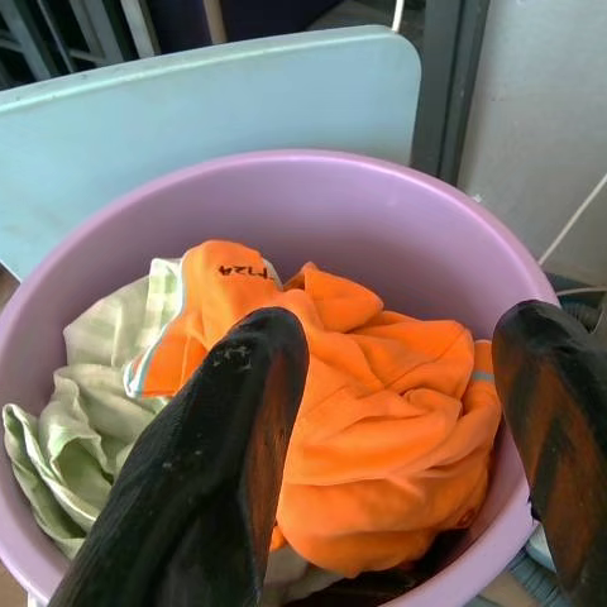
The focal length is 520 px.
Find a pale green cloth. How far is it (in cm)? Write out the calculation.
Pixel: (66, 393)
Edge pixels: (28, 500), (171, 261)
Size in pixels = sqrt((171 - 28)**2 + (500 - 261)**2) = 279 px
Actual size ~ 15.8 cm
Depth = focal length * actual size / size in pixels = 520 * 15.8 / 279 = 29.4 cm
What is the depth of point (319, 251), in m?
0.43
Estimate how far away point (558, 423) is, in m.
0.08
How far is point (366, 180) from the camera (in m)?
0.39
